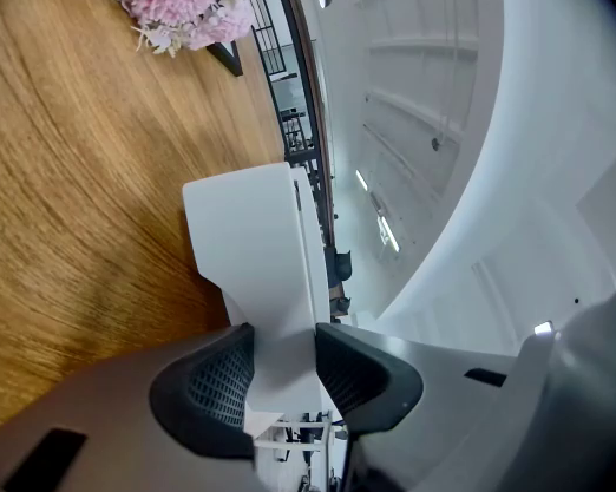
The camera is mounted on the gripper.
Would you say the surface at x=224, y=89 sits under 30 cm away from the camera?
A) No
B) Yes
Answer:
B
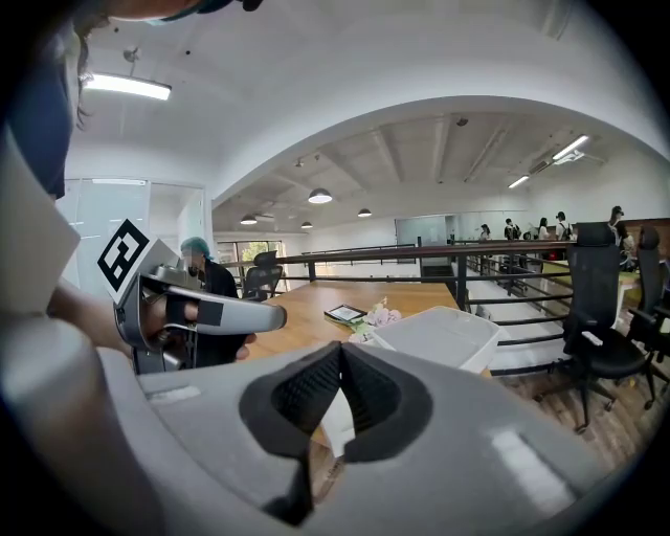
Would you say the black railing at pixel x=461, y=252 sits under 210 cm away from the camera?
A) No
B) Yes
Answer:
B
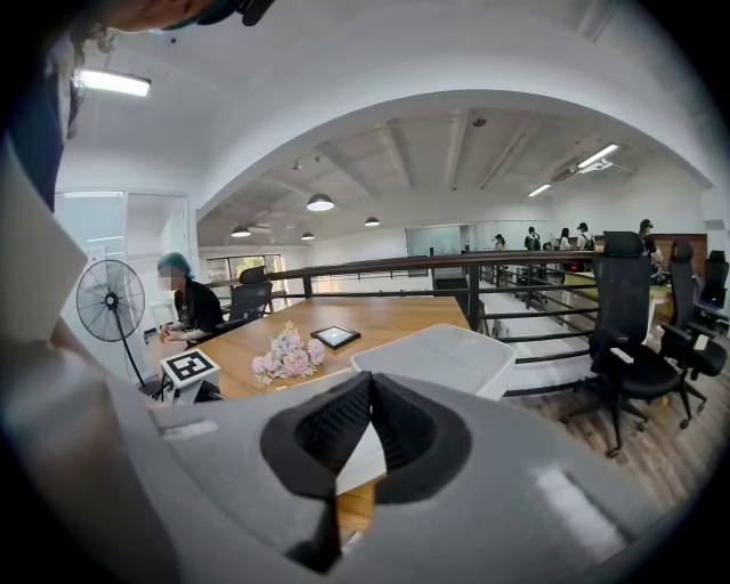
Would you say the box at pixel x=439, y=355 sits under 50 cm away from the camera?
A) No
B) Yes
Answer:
B
